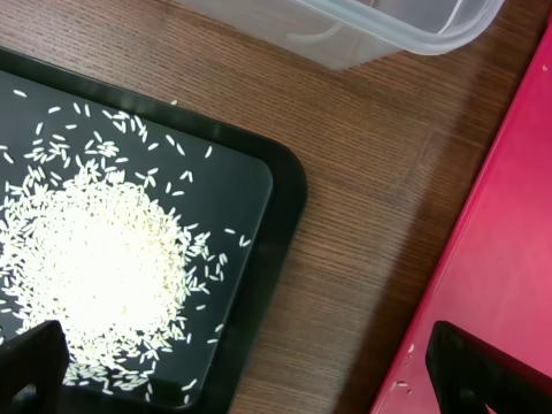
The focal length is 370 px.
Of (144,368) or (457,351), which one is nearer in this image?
(457,351)

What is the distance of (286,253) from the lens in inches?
8.62

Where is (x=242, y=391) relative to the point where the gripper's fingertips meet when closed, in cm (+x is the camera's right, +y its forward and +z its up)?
(-1.4, 14.3, -8.5)

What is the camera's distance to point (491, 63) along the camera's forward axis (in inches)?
8.93

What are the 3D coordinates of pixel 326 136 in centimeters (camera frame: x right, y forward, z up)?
(2.8, 21.8, 4.1)

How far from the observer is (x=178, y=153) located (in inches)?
7.97

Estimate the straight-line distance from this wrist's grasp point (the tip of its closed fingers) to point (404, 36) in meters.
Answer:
0.100

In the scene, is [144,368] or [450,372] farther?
[144,368]

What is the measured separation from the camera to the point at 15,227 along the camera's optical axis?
0.195m

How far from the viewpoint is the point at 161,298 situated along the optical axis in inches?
8.47

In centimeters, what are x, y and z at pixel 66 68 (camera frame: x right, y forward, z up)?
(-11.0, 18.8, 7.3)

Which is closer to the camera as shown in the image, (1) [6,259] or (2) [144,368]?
(1) [6,259]

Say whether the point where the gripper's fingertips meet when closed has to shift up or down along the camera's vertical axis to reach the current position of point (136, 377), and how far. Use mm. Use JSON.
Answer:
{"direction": "down", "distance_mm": 71}

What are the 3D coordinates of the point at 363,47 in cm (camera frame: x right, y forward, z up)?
(3.3, 14.4, 6.0)

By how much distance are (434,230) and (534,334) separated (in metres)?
0.106

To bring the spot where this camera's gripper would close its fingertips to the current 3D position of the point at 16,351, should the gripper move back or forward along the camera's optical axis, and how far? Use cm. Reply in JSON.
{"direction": "back", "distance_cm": 2.3}

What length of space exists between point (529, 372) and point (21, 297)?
233 millimetres

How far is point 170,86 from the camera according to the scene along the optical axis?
19.9 cm

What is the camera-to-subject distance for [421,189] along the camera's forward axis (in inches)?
9.18

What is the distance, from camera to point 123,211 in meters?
0.203

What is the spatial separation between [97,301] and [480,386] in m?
0.197

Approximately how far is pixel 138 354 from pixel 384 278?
6.25 inches

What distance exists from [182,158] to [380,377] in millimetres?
192

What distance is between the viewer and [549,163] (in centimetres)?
24.2

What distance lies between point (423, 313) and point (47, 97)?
25.6 centimetres

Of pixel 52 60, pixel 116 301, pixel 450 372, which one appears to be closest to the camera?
pixel 450 372

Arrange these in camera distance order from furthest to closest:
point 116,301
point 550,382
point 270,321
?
point 270,321 → point 116,301 → point 550,382
